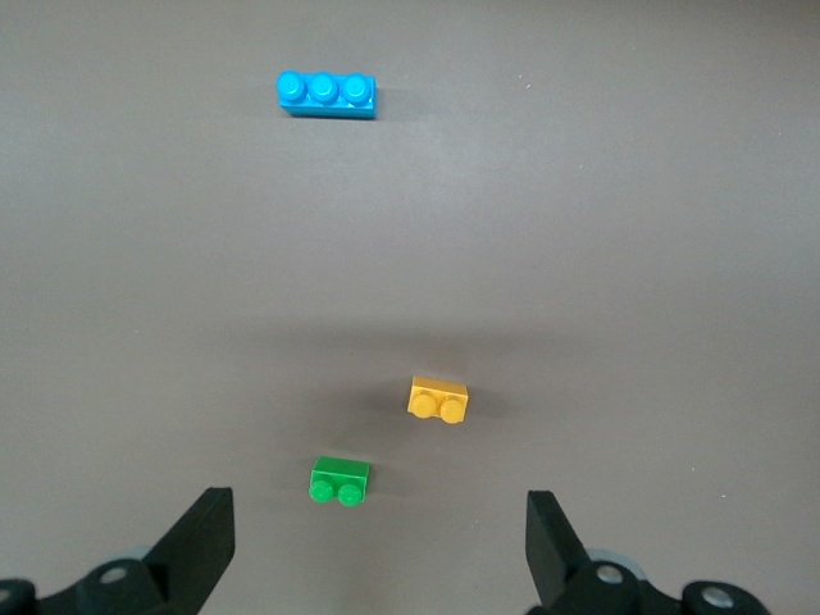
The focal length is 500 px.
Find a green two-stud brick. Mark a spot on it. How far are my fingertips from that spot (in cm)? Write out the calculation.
Where the fingertips would meet: pixel (382, 500), depth ~ 16.4 cm
Green two-stud brick: pixel (340, 479), depth ~ 55.5 cm
Forward = object depth - fingertip depth = 55.5 - 16.4 = 39.1 cm
Right of the fingertips ~ -7.2 cm
Down from the fingertips ~ 12.5 cm
Total distance = sqrt(forward**2 + right**2 + down**2) = sqrt(39.1**2 + (-7.2)**2 + 12.5**2) = 41.7 cm
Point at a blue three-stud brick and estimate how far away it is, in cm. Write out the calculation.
Position in the image: (323, 95)
Edges: (278, 92), (375, 96)
Size in the image = sqrt((375 - 278)**2 + (96 - 92)**2) = 97 px
True size ~ 9.4 cm
Depth = focal length * true size / size in the image = 500 * 9.4 / 97 = 48.5 cm
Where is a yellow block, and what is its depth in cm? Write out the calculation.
Position in the image: (433, 397)
Edges: (410, 395), (465, 405)
Size in the image = sqrt((465 - 410)**2 + (405 - 395)**2) = 56 px
True size ~ 6.1 cm
Depth = focal length * true size / size in the image = 500 * 6.1 / 56 = 54.5 cm
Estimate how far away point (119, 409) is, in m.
0.58
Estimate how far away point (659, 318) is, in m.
0.56
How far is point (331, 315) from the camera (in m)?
0.56
